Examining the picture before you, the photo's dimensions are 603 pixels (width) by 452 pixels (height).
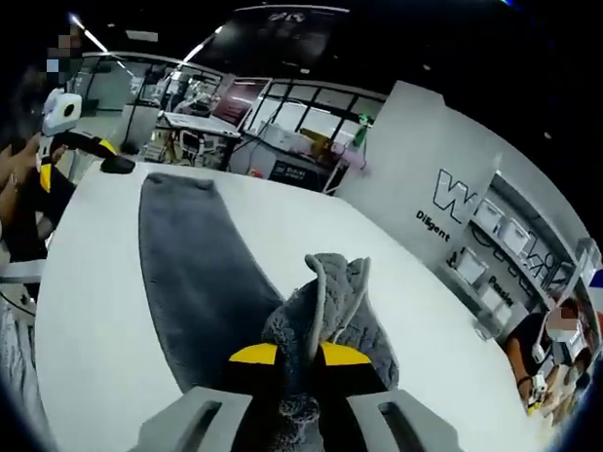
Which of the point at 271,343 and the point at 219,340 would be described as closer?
the point at 271,343

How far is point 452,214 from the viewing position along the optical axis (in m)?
1.961

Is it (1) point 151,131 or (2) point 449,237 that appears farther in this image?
(1) point 151,131

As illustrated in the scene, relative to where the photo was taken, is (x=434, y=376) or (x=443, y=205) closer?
(x=434, y=376)

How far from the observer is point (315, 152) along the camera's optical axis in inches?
105.61

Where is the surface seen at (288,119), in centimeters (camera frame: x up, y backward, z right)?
(260.2, -449.4, -29.8)

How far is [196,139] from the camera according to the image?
6.954ft

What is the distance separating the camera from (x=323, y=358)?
0.267 feet

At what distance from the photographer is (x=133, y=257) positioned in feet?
0.636

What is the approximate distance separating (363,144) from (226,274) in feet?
8.145

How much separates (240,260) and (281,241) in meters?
0.142

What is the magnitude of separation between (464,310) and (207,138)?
2.827 m

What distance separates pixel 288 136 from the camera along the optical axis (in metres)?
2.216

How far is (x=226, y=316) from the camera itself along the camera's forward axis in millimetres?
191

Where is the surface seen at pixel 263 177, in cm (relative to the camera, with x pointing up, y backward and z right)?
(54.7, -224.1, -42.4)

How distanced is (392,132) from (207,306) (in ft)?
9.283

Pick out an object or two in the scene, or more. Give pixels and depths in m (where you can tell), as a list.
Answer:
- towel (322, 311): 0.105 m
- desk (94, 286)

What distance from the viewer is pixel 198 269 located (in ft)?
0.737
